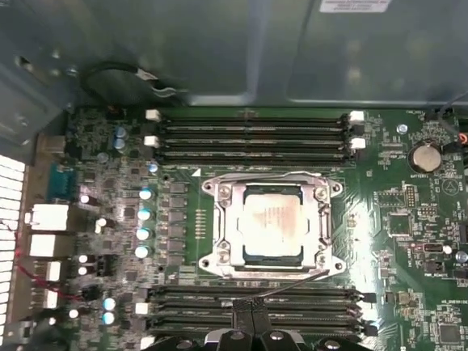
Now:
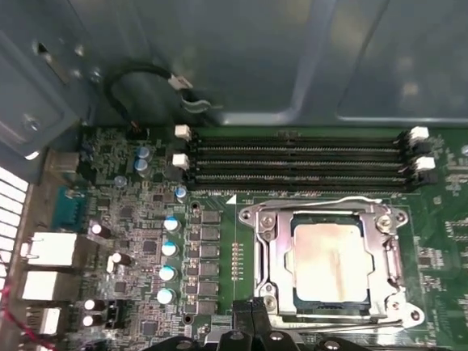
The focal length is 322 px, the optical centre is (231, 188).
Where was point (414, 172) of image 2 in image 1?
[349, 150]
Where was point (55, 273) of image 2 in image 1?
[54, 236]
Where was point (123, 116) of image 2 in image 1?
[100, 102]
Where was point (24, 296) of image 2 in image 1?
[31, 253]
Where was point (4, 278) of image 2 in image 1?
[14, 241]
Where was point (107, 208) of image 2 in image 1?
[92, 180]
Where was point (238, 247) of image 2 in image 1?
[201, 212]
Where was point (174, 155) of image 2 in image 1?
[146, 137]
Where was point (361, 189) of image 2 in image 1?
[306, 164]
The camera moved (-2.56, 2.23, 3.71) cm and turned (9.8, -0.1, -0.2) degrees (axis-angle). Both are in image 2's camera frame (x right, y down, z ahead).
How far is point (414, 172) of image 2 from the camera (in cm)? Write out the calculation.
Same point in image 1: (349, 150)
Lens distortion: small
With the camera's turn undone = (349, 150) rotated by (-9.8, 0.1, 0.2) degrees = (349, 206)
Shift in x = 349 - 414 = -65 px
Pixels from centre = 349 - 231 = 118 px
Depth = (focal length × move right - pixels from centre × move ahead) / shift = (322 × (-2.56) - 118 × 3.71) / (-65) = (-824.32 - 437.78) / (-65) = -1262.1 / (-65) = 19.4 cm
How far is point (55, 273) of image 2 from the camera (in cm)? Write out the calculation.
Same point in image 1: (54, 236)
Lens distortion: small
With the camera's turn undone = (54, 236) rotated by (-9.8, 0.1, 0.2) degrees = (47, 294)
Shift in y = 294 - 273 = 21 px
Pixels from centre = 294 - 188 = 106 px
Depth = (focal length × move down - pixels from centre × move ahead) / shift = (322 × 2.23 - 106 × 3.71) / 21 = (718.06 - 393.26) / 21 = 324.8 / 21 = 15.5 cm
